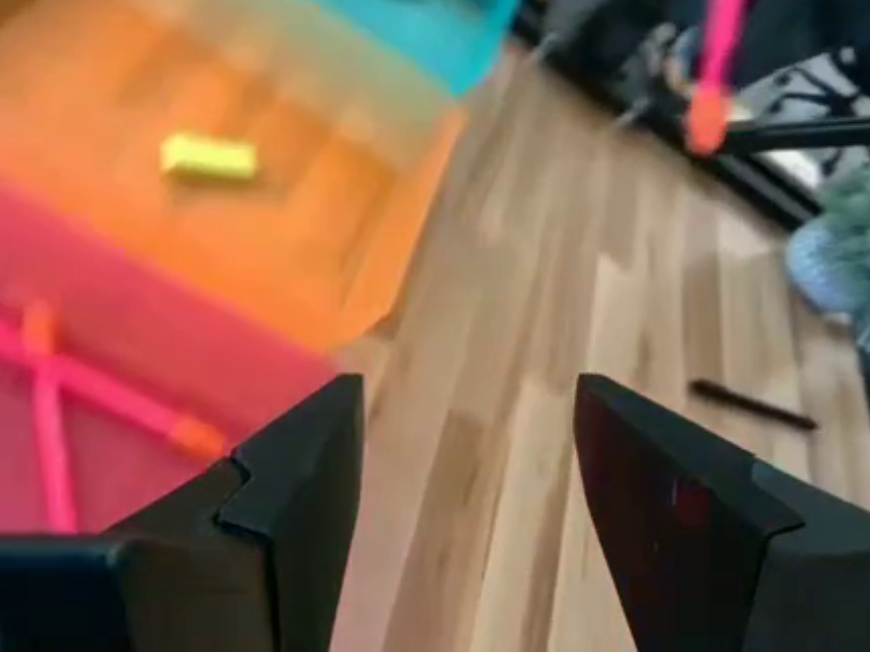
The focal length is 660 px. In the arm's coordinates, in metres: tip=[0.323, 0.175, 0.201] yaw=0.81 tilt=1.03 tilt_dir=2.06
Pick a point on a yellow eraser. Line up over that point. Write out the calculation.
Yellow eraser: pixel (195, 154)
Spot straight below the gripper: (208, 607)
Error right in the image ~ -0.051 m
Error up in the image ~ 0.223 m
Image right, in the arm's axes = (cos(yaw), sin(yaw)) = (cos(0.81), sin(0.81)) = (0.689, 0.724)
Image up, in the arm's axes = (-sin(yaw), cos(yaw)) = (-0.724, 0.689)
Move = error right * image right + error up * image up = -0.051 * (0.689, 0.724) + 0.223 * (-0.724, 0.689) = (-0.197, 0.117) m
New position = tip + move = (0.323, 0.175) + (-0.197, 0.117) = (0.126, 0.292) m
Length of the move = sqrt((-0.197)**2 + 0.117**2) = 0.229 m
Lined up before moving (within 0.02 m)? 0.229 >= 0.02, so no
